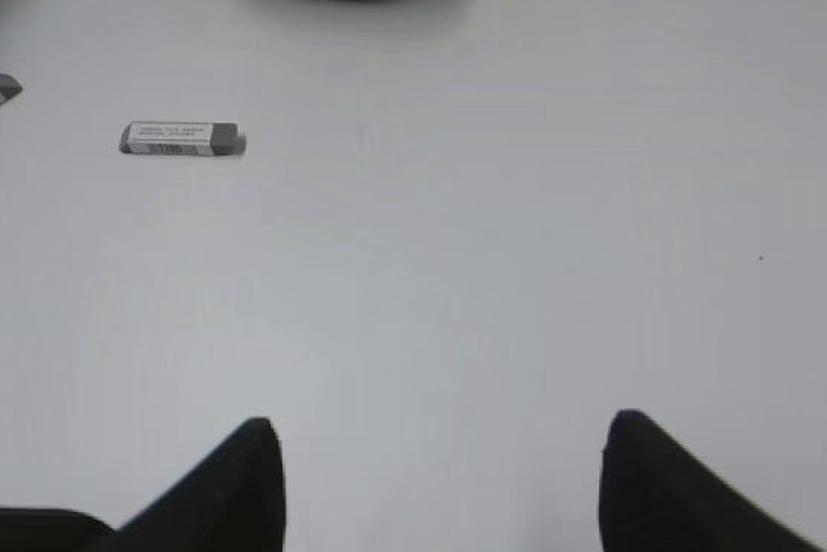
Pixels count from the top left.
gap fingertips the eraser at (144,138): 0.34 m
